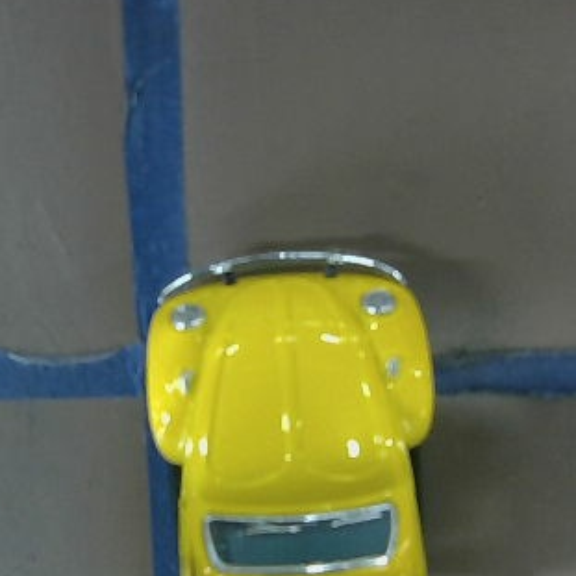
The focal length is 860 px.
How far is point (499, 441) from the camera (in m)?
0.17
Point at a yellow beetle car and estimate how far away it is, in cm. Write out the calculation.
Pixel: (293, 375)
Edge pixels: (180, 510), (415, 503)
Size in pixels = sqrt((415 - 180)^2 + (510 - 503)^2) = 235 px
Real size ≈ 3.7 cm
Distance from the camera = focal length * real size / size in pixels = 860 * 3.7 / 235 = 13.5 cm
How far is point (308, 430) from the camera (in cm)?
13.4
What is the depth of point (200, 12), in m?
0.15
